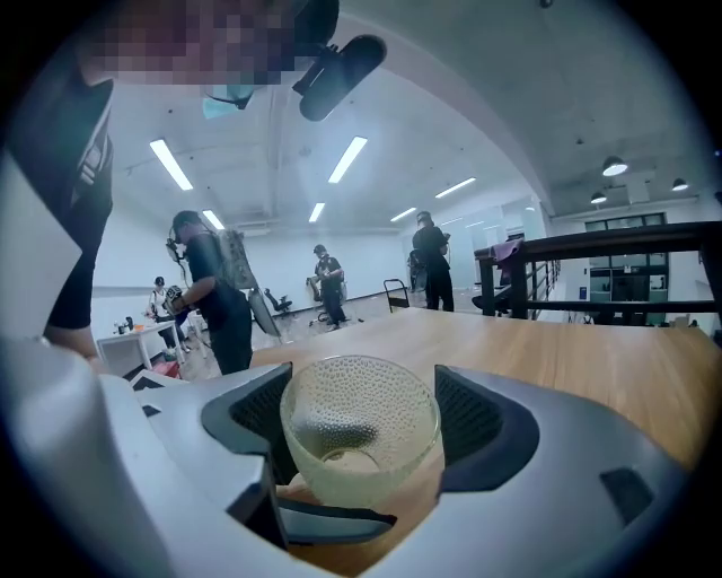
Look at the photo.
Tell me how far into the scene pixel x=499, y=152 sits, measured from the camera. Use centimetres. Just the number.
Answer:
282
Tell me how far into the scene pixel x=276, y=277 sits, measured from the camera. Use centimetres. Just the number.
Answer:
551
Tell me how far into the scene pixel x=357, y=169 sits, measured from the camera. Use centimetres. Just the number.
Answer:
369
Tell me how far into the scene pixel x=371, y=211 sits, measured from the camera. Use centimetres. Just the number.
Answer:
608
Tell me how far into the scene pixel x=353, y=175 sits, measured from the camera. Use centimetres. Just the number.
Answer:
390
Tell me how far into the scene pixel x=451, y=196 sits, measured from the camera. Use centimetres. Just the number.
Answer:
491
